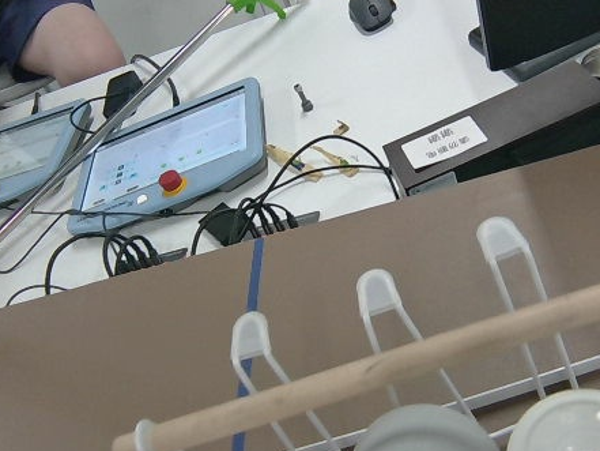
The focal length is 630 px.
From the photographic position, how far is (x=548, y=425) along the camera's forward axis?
22.0cm

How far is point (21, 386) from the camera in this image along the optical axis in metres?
0.59

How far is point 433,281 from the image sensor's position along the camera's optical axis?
0.49m

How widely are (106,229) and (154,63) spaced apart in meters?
0.43

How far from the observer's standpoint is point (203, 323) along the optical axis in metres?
0.56

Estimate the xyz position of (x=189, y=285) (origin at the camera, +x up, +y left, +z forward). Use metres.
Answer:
(-0.056, 0.103, 0.598)

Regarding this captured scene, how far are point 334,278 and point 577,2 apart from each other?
1.068ft

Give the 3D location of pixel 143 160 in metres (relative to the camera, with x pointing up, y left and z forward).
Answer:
(0.095, 0.227, 0.934)

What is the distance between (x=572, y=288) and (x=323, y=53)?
0.67 meters

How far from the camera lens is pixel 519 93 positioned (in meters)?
0.66

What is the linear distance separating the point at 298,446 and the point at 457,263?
7.24 inches

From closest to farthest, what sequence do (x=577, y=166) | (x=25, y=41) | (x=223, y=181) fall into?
(x=577, y=166), (x=223, y=181), (x=25, y=41)

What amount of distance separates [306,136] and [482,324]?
64.5cm

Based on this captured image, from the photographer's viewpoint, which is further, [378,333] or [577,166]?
[577,166]

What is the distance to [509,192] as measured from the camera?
1.702 ft

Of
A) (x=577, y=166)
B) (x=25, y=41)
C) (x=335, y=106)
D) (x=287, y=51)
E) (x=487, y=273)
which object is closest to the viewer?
(x=487, y=273)

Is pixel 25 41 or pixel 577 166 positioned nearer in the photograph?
pixel 577 166

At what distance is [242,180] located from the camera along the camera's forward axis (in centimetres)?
84.2

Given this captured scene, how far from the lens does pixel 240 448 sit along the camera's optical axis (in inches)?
18.06

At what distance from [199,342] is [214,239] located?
0.862 feet

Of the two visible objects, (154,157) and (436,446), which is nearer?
(436,446)

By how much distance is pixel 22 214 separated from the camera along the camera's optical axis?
3.164ft

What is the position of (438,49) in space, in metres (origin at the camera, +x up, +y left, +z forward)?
(0.251, -0.198, 0.889)
